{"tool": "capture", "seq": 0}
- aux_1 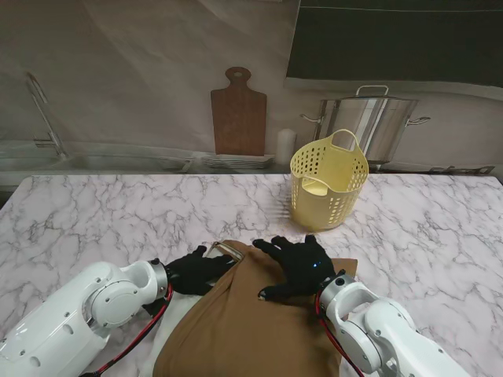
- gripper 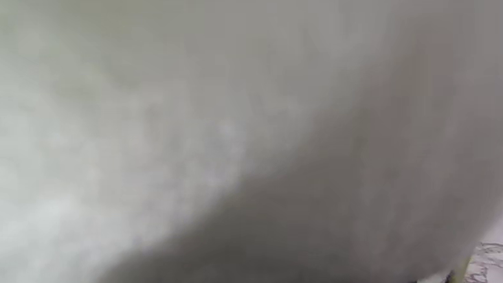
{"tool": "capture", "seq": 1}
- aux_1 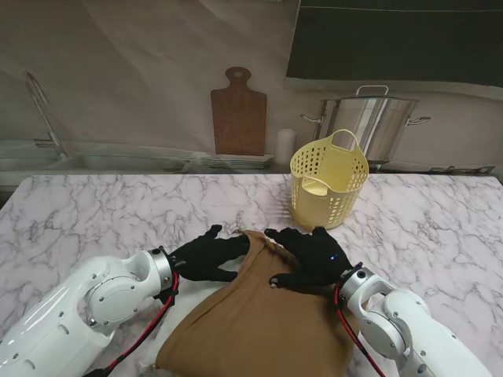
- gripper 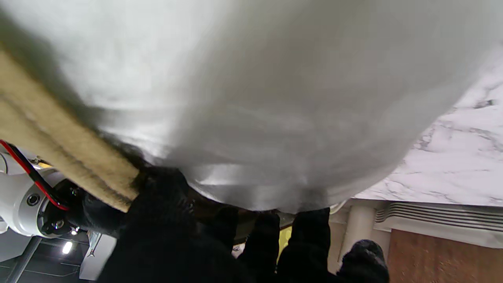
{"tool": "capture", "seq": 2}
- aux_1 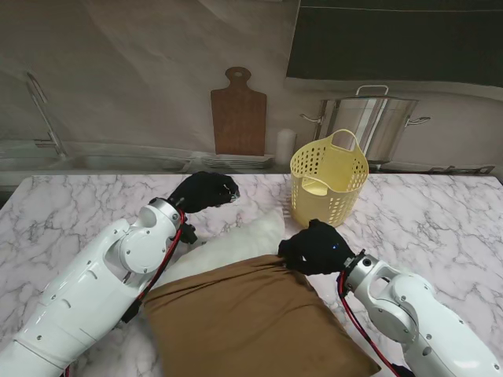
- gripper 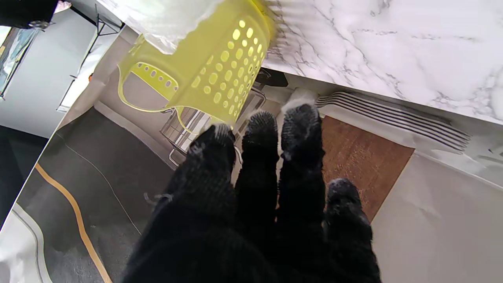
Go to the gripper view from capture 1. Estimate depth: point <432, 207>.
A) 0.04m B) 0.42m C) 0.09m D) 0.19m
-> B
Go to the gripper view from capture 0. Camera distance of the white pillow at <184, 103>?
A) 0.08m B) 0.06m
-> A
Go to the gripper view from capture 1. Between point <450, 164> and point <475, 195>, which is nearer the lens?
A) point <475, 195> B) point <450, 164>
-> B
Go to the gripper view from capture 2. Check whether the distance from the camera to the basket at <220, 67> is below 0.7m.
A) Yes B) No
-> A
